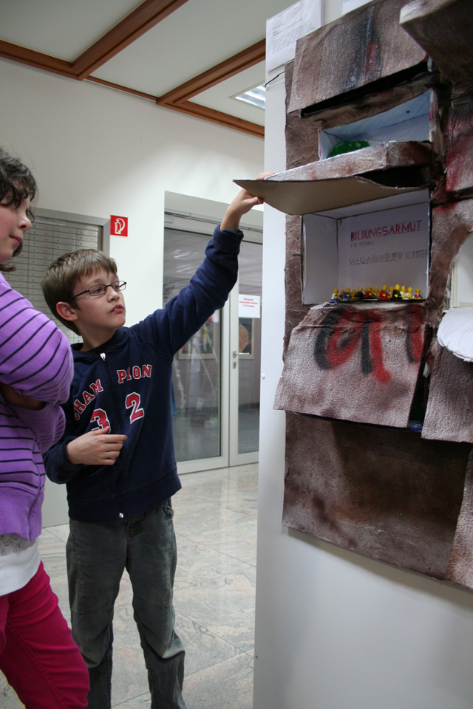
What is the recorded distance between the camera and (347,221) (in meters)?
1.30

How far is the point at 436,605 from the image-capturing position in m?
1.09

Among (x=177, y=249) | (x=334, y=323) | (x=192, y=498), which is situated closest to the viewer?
(x=334, y=323)

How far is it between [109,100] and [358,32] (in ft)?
9.31

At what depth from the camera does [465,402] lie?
91cm

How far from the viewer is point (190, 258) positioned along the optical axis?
4742 mm

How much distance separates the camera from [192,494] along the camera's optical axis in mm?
4039

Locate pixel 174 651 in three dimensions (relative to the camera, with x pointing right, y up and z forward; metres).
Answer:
(-0.16, -0.76, 1.41)

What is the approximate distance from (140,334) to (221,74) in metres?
2.56

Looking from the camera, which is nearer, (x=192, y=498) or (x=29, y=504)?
(x=29, y=504)

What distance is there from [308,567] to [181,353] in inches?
136

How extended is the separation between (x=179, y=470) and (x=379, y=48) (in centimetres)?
390

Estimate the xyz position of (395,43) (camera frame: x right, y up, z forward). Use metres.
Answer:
(0.30, 0.60, 1.05)

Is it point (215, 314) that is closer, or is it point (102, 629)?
point (102, 629)

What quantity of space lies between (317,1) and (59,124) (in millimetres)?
2484

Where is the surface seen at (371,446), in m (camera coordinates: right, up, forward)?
(0.29, -0.20, 1.19)

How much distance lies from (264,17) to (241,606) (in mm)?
2877

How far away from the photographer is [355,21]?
114 centimetres

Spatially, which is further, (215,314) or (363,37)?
(215,314)

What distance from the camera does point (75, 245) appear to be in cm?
344

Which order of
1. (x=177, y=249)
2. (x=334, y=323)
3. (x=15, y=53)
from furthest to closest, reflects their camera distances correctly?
(x=177, y=249)
(x=15, y=53)
(x=334, y=323)

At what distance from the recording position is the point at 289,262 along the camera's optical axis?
1.35 metres

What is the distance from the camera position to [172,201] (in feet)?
13.7
